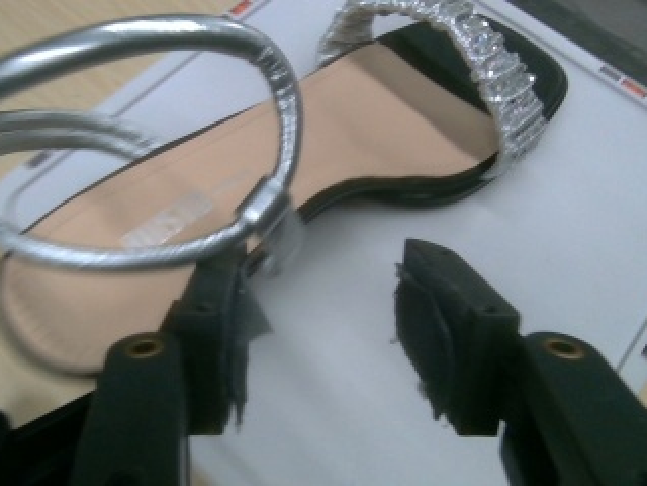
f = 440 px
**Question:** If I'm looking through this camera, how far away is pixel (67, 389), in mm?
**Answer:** ~298 millimeters

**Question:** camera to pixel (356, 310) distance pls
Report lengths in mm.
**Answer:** ~172 millimeters

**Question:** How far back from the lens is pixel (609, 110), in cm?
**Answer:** ~22.0 centimeters

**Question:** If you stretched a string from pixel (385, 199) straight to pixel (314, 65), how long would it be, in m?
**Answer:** ~0.073 meters

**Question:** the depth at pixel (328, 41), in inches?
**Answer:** ~7.8 inches

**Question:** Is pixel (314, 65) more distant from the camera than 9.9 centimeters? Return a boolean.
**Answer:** true

